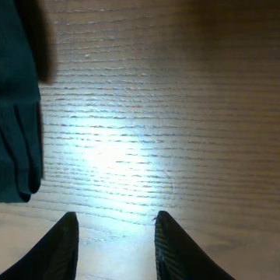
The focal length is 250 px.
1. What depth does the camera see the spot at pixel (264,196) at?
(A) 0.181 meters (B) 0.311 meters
(A)
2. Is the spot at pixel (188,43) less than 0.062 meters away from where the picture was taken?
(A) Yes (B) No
(B)
